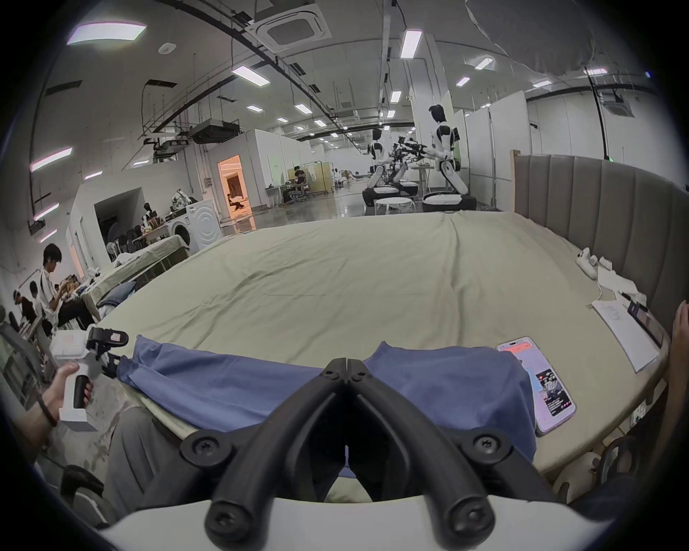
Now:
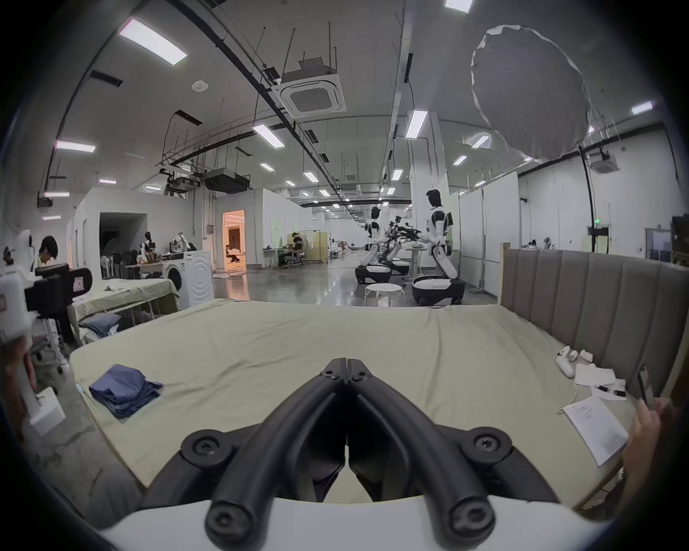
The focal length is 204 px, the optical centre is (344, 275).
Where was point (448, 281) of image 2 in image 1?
[459, 196]
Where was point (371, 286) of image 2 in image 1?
[380, 201]
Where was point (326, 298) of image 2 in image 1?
[335, 219]
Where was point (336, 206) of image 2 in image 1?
[334, 135]
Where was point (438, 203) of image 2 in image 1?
[442, 119]
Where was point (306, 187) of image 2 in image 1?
[299, 121]
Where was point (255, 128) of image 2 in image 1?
[235, 71]
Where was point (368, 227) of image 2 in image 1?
[371, 149]
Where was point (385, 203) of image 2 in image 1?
[387, 127]
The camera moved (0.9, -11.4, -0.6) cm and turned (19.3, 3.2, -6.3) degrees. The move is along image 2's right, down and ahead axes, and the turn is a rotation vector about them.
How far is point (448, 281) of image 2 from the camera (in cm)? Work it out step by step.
In image 1: (459, 196)
Lens distortion: too large to triangulate
Estimated depth ≈ 245.4 cm
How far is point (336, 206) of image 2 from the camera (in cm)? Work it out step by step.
In image 1: (334, 135)
Lens distortion: too large to triangulate
Estimated depth ≈ 832.7 cm
